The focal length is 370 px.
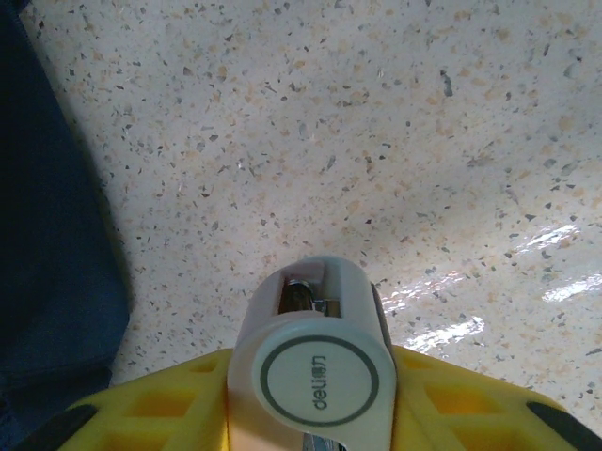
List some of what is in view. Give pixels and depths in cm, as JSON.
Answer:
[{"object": "speckled tabletop", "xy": [376, 141], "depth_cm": 11.8}]

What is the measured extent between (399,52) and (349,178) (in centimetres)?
4.1

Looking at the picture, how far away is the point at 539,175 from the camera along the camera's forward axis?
107 millimetres

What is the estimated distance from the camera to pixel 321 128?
12.1 cm

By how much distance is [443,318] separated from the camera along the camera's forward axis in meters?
0.13

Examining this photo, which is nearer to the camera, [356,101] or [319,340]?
[319,340]

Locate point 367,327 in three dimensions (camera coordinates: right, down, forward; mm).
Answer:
(12, 18, 66)

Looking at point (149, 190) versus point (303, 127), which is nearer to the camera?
point (303, 127)

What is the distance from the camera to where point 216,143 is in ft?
0.44

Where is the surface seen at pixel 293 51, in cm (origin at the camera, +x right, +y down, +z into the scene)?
(-0.3, -5.7, 11.7)

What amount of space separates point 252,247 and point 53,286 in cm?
7.8

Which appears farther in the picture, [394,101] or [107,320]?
[107,320]

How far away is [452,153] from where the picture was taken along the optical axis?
11.2 centimetres

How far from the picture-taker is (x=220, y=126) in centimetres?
13.2

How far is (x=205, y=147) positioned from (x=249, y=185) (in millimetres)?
22

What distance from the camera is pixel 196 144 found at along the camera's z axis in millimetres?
136

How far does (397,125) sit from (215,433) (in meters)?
0.10

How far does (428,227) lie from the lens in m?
0.12
